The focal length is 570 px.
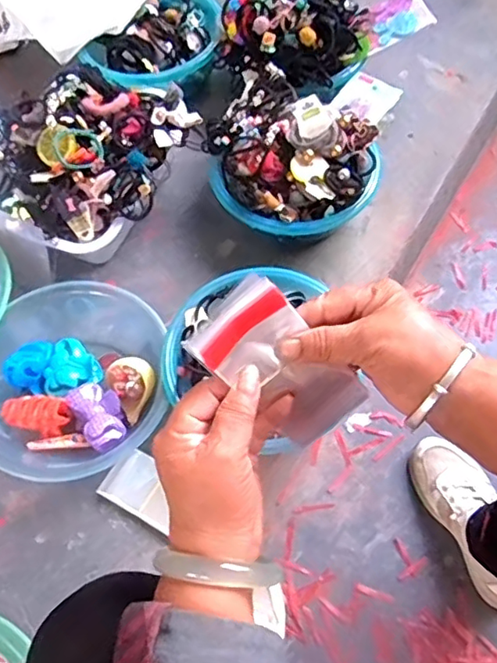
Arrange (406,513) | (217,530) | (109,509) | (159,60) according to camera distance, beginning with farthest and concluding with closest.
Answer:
1. (159,60)
2. (406,513)
3. (109,509)
4. (217,530)

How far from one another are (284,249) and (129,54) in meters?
0.379

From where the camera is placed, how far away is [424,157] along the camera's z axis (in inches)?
34.24

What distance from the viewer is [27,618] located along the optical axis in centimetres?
59.8

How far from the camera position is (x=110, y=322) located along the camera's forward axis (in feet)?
2.477

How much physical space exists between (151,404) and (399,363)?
0.402m

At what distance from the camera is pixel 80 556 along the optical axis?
63.0cm

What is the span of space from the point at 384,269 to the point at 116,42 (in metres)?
0.526

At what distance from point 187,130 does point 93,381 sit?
1.163ft

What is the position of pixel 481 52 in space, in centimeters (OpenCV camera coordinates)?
(39.3, -46.5, 96.3)

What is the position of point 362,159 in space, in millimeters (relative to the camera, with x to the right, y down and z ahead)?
(153, -229, 768)

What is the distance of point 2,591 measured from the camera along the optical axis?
61.5 centimetres

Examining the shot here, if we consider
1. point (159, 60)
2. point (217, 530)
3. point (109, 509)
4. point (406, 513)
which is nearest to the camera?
point (217, 530)

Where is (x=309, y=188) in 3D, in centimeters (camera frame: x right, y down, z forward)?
(7.7, -17.8, 72.2)

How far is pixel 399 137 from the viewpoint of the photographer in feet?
2.924

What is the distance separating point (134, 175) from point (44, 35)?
322mm

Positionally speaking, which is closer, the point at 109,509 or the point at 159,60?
the point at 109,509

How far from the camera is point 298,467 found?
83.5 cm

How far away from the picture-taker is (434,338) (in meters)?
0.329

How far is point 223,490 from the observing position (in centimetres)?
31.4

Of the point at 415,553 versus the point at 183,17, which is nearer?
the point at 415,553

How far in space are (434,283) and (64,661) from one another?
32.32 inches

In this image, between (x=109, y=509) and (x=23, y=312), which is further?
(x=23, y=312)
